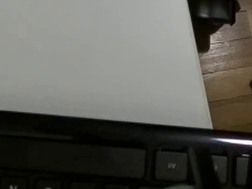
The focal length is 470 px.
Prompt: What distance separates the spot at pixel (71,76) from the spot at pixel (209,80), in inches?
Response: 32.0 in

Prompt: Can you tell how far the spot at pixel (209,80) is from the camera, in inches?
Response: 42.0 in

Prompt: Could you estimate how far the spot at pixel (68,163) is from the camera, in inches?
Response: 10.3 in

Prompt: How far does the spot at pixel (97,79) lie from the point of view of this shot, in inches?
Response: 11.3 in

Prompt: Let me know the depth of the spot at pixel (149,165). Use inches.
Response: 10.5 in

